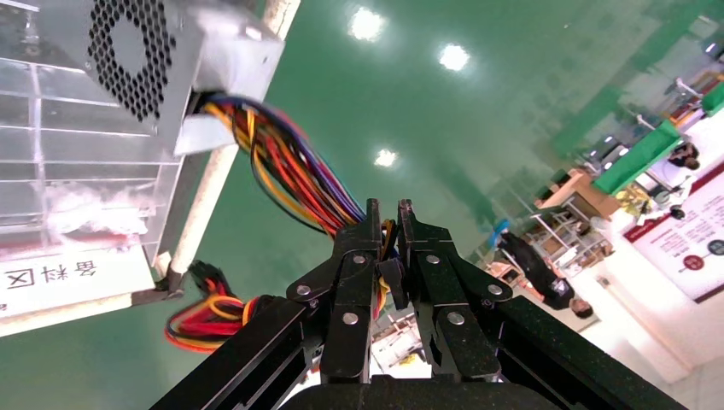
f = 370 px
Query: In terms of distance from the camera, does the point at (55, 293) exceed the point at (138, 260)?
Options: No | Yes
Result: No
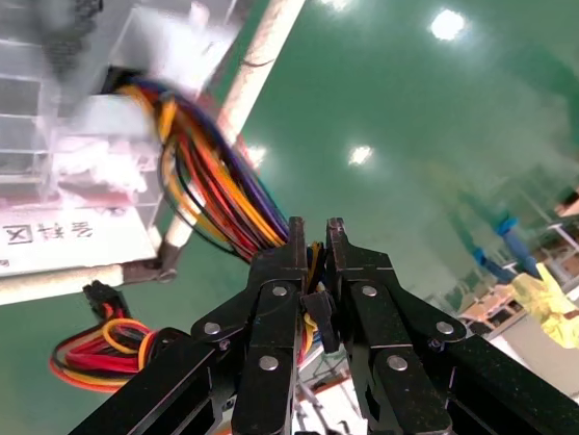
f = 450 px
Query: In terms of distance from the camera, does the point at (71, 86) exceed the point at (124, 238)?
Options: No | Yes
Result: No
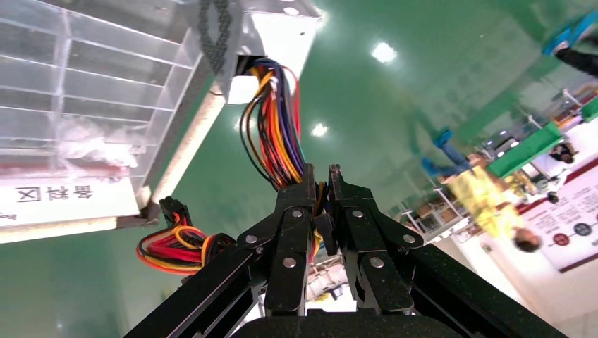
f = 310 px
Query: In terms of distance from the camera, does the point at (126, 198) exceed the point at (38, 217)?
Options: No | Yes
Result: Yes
